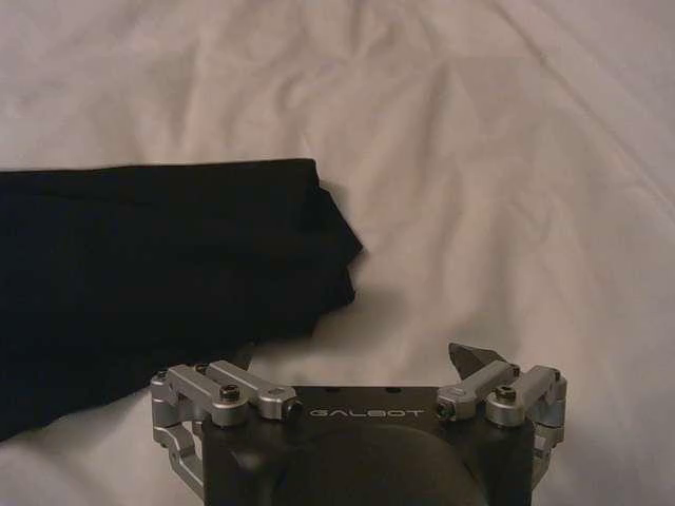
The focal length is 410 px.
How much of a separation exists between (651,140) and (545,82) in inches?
4.58

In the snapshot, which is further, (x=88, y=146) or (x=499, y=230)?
(x=88, y=146)

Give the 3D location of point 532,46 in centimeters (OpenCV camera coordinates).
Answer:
(19.5, -20.7, 40.2)

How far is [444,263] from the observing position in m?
0.272

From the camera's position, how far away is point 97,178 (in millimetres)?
290

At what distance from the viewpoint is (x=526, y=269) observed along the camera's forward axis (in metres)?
0.270

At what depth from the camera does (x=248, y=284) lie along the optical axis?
24.4 centimetres

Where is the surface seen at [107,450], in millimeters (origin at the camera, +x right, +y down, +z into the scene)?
(-119, 102, 216)

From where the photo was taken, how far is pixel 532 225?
0.286m

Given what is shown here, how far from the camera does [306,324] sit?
9.44 inches

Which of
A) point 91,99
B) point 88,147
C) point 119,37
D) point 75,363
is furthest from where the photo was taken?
point 119,37

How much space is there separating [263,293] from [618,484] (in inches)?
8.28

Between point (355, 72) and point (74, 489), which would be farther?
point (355, 72)

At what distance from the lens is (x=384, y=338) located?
0.244 metres

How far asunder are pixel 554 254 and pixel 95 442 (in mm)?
297

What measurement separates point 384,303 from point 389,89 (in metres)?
0.209

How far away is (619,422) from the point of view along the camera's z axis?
0.221 meters

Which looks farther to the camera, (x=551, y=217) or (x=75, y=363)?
(x=551, y=217)

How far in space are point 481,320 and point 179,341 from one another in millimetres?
180

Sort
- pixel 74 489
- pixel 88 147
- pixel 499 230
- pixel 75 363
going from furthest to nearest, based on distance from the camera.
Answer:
pixel 88 147, pixel 499 230, pixel 75 363, pixel 74 489

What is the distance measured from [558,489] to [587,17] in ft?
1.191

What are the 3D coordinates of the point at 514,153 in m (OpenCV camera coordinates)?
(0.141, -0.081, 0.322)

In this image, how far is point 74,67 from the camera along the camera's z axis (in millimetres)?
396
